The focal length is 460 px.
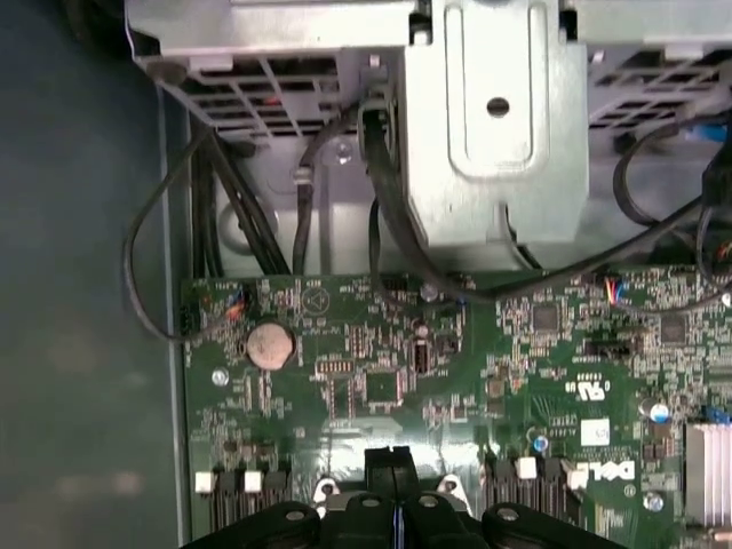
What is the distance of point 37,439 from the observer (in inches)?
4.53

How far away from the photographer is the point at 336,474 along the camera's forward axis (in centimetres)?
20.4

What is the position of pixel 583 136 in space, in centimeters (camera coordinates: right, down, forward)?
(5.8, -3.7, 11.8)

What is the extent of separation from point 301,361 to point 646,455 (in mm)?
162

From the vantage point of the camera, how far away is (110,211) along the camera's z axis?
0.500ft

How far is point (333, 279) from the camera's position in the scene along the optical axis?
202mm

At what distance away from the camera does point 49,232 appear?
124 mm

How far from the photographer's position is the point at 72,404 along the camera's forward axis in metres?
0.13

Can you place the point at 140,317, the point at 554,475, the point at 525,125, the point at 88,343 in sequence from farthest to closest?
the point at 554,475 → the point at 140,317 → the point at 88,343 → the point at 525,125

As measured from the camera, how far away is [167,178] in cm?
17.5

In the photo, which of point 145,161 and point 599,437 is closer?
point 145,161

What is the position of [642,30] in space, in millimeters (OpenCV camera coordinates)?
(74, -66, 120)

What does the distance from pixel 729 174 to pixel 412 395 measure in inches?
5.61

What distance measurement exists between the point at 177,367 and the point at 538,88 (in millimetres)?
176

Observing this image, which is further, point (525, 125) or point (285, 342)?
point (285, 342)

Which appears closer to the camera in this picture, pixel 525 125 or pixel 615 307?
pixel 525 125

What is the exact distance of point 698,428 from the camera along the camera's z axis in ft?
0.65

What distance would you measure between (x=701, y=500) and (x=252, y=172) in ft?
0.83

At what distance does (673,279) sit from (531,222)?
127 millimetres

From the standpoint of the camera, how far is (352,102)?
0.16 meters

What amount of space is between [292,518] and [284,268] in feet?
0.43

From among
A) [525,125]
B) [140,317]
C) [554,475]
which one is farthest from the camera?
[554,475]

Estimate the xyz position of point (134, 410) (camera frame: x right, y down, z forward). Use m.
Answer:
(-0.084, 0.048, 0.165)
